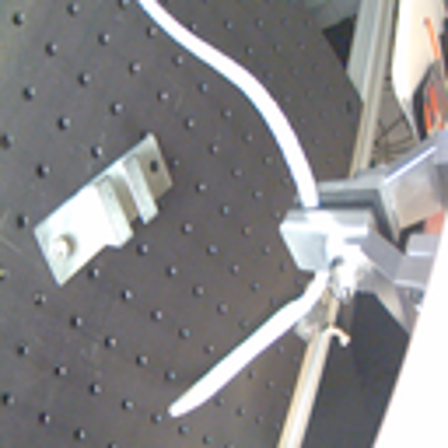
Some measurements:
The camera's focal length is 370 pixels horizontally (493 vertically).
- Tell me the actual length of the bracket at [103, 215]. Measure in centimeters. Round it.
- 9 cm.
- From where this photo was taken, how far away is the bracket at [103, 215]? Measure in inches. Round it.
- 8 in.
